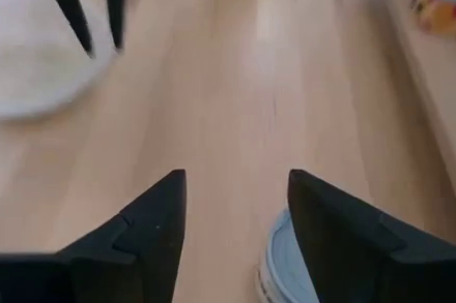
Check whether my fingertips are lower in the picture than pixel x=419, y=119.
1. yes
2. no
1. yes
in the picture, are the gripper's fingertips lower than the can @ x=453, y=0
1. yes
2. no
1. yes
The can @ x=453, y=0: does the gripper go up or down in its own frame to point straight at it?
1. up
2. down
1. up
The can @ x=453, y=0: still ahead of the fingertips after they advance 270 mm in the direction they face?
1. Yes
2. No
2. No
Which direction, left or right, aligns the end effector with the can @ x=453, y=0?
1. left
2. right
2. right
